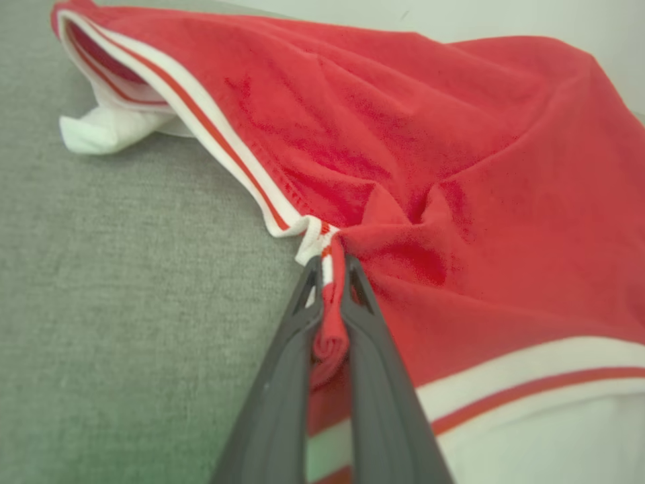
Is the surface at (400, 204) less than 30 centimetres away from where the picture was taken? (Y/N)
Y

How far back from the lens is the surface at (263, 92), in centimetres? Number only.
13.6

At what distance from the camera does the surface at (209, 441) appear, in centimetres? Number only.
9.1

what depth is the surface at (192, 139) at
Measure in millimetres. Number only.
152

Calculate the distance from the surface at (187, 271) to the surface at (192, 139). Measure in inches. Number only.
2.7

